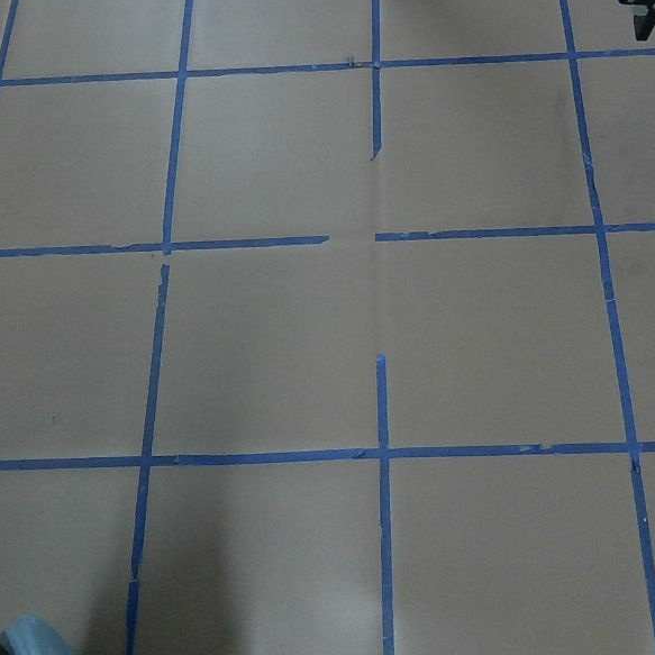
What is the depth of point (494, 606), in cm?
71.9
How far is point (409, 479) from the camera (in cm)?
77.3
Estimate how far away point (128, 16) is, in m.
1.040
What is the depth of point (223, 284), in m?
0.872
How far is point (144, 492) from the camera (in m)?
0.781
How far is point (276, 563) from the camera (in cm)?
74.6
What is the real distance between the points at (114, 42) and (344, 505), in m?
0.658
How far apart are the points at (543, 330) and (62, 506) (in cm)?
52.1
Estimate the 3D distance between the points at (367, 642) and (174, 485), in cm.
23.8
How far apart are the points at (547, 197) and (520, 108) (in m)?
0.122
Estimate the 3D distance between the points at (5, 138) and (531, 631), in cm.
80.6
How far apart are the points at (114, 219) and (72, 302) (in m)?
0.108
